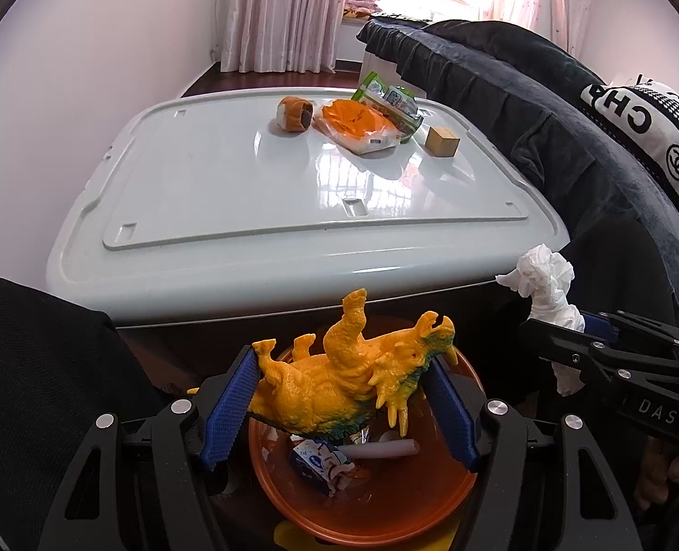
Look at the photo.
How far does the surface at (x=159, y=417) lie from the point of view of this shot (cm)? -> 6.3 cm.
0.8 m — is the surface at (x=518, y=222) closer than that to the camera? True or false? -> True.
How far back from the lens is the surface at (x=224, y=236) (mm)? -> 229 mm.
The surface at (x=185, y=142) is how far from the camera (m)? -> 0.320 m.
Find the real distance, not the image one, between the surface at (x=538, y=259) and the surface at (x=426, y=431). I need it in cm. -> 31.9 cm.
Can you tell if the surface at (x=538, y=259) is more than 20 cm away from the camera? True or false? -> False.
